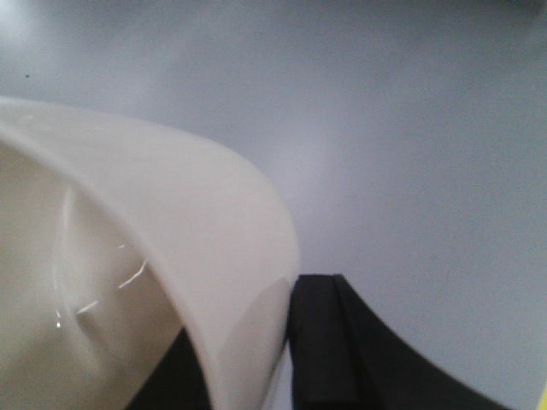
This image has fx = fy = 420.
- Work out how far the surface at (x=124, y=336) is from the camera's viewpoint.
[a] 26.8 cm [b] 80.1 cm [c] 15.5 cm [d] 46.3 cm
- [c]
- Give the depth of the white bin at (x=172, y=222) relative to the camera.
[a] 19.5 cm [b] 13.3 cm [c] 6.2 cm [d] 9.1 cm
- [b]
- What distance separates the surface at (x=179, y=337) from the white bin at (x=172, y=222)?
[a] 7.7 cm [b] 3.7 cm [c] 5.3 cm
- [c]
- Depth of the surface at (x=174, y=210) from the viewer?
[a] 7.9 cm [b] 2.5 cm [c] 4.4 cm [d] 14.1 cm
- [d]
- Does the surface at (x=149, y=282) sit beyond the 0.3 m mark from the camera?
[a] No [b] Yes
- [a]
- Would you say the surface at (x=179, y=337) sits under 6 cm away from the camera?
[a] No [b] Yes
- [a]
